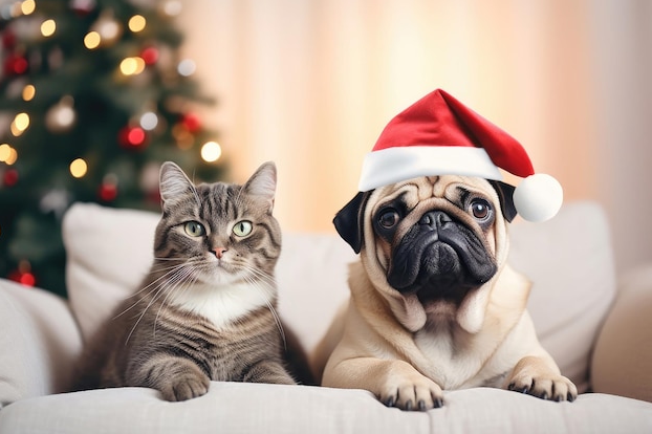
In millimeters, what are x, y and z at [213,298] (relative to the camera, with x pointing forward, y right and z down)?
(1375, -252, 182)

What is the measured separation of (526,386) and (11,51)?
2971 millimetres

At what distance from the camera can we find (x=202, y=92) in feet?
10.3

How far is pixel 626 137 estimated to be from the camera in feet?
10.0

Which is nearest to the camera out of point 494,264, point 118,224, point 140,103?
point 494,264

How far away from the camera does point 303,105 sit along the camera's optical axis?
3517 mm

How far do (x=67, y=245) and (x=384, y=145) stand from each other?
1141 millimetres

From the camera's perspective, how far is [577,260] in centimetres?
191

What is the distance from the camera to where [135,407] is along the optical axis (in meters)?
1.05

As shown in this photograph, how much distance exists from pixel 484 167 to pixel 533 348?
43 centimetres

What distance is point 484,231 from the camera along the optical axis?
4.27 ft

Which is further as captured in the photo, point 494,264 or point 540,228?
point 540,228

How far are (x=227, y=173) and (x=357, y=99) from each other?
0.91 metres

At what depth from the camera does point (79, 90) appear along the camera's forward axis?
2884 millimetres

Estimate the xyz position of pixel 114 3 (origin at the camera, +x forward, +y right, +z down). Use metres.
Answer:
(2.96, -1.02, -1.03)

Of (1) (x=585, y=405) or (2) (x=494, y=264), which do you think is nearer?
(1) (x=585, y=405)

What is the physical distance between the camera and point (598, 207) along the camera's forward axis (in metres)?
2.07

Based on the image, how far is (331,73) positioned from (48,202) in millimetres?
1637

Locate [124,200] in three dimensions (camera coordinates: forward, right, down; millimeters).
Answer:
(2879, -944, -76)

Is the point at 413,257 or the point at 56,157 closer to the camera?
the point at 413,257

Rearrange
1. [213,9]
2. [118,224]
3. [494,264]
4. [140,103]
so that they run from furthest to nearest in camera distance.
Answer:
[213,9], [140,103], [118,224], [494,264]

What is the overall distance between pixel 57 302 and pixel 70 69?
4.65ft

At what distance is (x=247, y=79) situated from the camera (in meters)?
3.56
